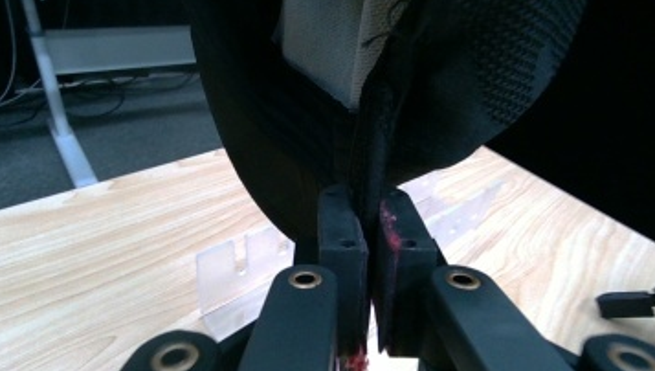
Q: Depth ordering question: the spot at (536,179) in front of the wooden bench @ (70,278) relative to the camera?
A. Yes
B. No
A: B.
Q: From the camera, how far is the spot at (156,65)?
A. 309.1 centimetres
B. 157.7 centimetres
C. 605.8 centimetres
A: B.
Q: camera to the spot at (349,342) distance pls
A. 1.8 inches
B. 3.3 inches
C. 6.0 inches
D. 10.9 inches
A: B.
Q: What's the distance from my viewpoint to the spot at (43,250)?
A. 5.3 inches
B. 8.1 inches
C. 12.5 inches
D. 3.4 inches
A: C.
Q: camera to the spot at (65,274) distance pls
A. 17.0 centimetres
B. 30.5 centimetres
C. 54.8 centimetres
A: B.
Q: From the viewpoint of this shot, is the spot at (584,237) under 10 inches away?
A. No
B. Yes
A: A.
